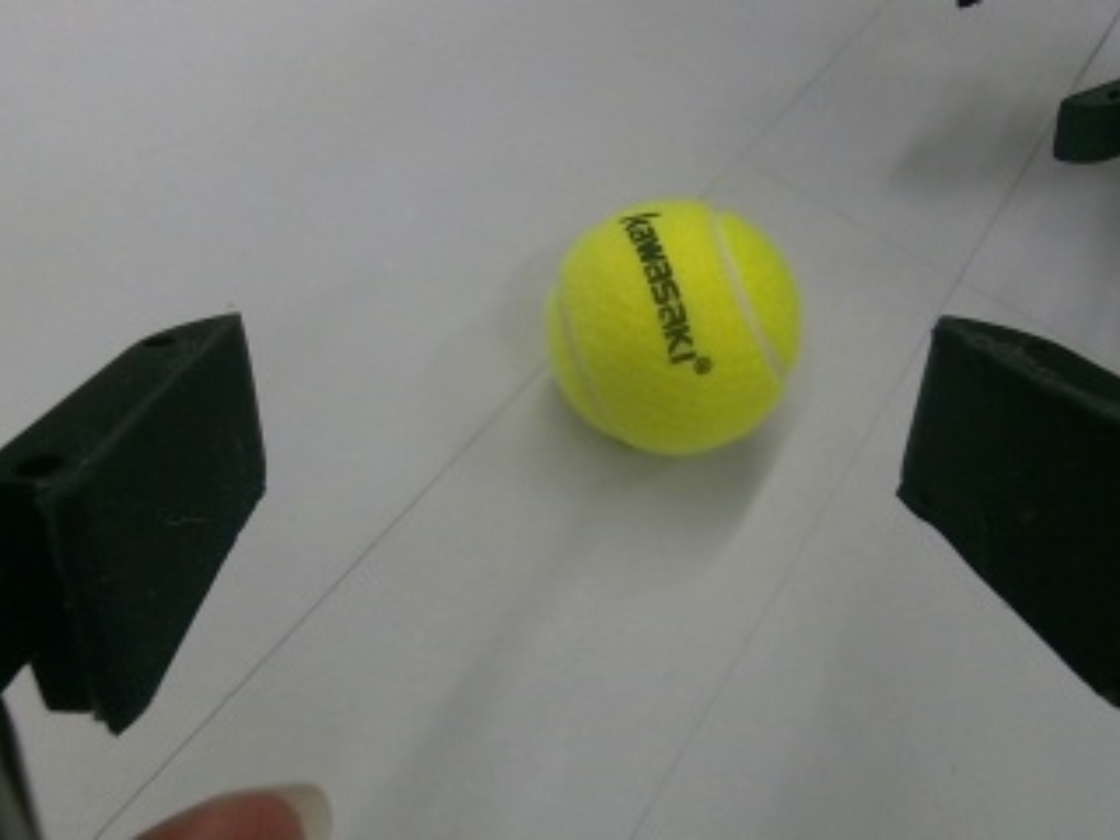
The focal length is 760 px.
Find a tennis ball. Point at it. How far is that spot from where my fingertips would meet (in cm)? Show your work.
Where the fingertips would meet: pixel (569, 387), depth ~ 10.8 cm
Tennis ball: pixel (673, 306), depth ~ 17.4 cm
Forward = object depth - fingertip depth = 17.4 - 10.8 = 6.6 cm
Right of the fingertips ~ 2.7 cm
Down from the fingertips ~ -2.2 cm
Distance = sqrt(forward**2 + right**2 + down**2) = sqrt(6.6**2 + 2.7**2 + (-2.2)**2) = 7.5 cm
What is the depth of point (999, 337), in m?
0.085
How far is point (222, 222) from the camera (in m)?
0.251
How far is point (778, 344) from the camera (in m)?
0.183
